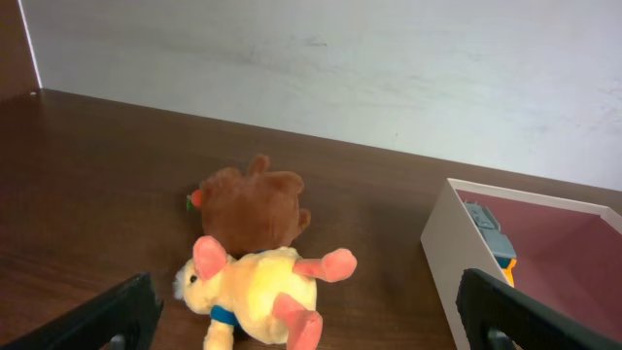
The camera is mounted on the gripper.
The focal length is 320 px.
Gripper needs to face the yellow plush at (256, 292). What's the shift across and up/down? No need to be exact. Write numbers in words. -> four centimetres to the left and ten centimetres down
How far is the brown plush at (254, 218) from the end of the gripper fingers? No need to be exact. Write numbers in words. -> twenty centimetres
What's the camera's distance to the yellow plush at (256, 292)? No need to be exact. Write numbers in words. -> twenty-two centimetres
